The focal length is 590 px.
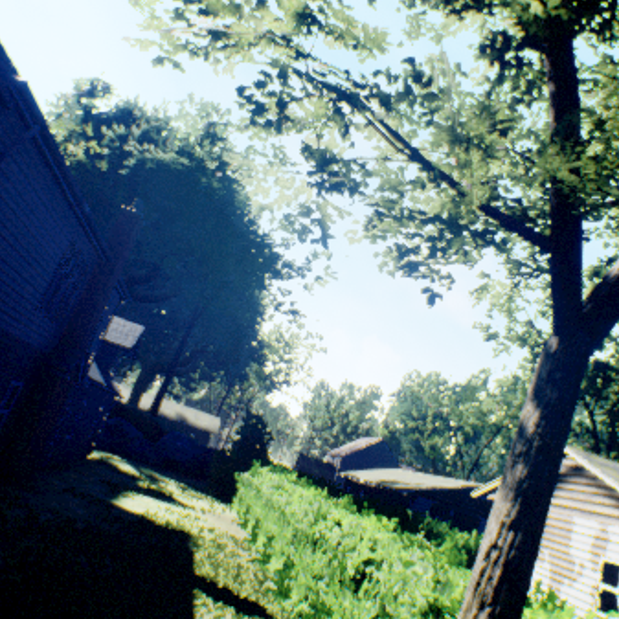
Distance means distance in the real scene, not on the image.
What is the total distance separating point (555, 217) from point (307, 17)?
3209 mm

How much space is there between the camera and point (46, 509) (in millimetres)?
15179

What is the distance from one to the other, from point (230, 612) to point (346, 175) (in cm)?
976

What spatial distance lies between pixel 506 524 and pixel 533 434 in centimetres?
85

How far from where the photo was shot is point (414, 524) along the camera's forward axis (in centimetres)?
3673

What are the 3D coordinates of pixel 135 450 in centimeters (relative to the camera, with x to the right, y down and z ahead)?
(-1242, 986, 4395)

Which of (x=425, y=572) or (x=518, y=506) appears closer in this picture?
(x=518, y=506)

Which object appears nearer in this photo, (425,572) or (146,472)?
(425,572)

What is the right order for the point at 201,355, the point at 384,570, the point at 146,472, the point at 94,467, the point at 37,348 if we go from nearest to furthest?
the point at 384,570 → the point at 37,348 → the point at 94,467 → the point at 146,472 → the point at 201,355

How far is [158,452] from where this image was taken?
45083 millimetres

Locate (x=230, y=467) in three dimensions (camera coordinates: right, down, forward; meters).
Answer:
(-4.41, 8.74, 34.69)

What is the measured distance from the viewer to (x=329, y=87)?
462cm

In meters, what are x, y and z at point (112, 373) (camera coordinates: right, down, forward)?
(-10.29, 3.21, 31.85)

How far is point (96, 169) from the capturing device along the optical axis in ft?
171

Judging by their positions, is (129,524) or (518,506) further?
(129,524)

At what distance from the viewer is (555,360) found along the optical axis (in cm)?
587

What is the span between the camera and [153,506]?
22.8 meters

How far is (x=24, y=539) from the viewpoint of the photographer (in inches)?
474

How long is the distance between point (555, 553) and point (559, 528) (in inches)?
32.6

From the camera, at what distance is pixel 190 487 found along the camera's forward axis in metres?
33.6

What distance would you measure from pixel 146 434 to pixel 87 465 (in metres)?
18.5

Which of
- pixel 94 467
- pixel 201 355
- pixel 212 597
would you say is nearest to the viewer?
pixel 212 597

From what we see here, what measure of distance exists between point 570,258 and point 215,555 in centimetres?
1443
